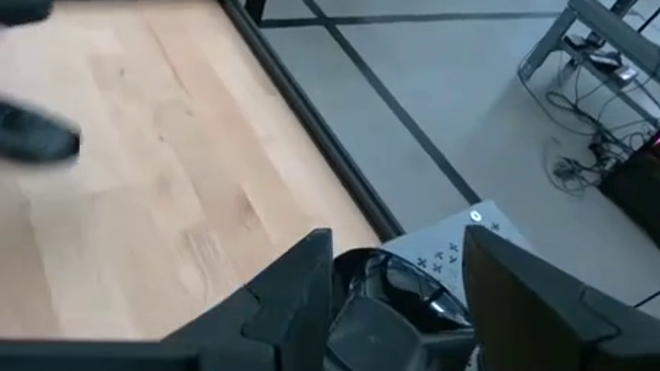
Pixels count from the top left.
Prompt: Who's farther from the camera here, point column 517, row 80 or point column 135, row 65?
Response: point column 517, row 80

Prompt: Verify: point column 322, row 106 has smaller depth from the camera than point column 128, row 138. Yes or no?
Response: no

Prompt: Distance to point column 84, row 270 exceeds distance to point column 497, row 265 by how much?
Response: 317 mm

